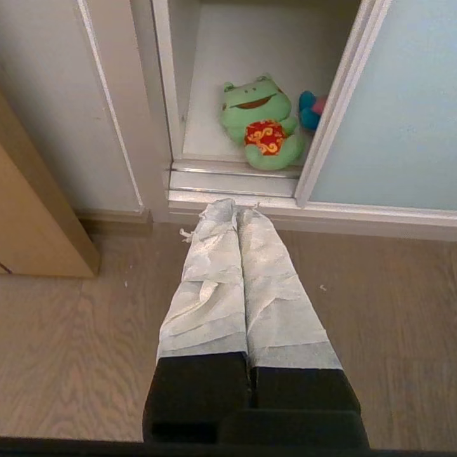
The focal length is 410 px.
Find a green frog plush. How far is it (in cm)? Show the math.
Position in the image: (259, 124)
Endpoints: (239, 86), (288, 164)
Span in the image = sqrt((288 - 239)**2 + (164 - 86)**2) = 92 px
Physical span ~ 16.8 cm
Depth = focal length * physical span / span in the image = 410 * 16.8 / 92 = 74.9 cm
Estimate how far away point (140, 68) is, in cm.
44.8
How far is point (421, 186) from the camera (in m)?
0.664
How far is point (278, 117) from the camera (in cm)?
72.7
